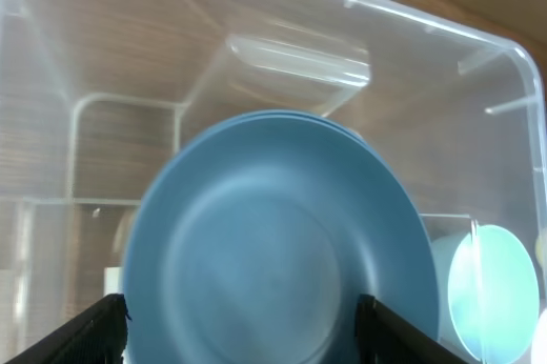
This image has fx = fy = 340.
how much left or right till im lined up with the blue bowl @ (272, 262) Answer: Right by 2.2 cm.
Could you work out how far sideways the hand must move to line up with the container @ (11, 125)? Answer: Left by 15.0 cm.
What is the depth gap between the gripper fingertips and the container @ (11, 125), along the approach direction only? Answer: 14.5 cm.
if the hand moves 20 cm straight ahead, does it still fall short of the blue bowl @ (272, 262)
Answer yes or no. Answer: No.
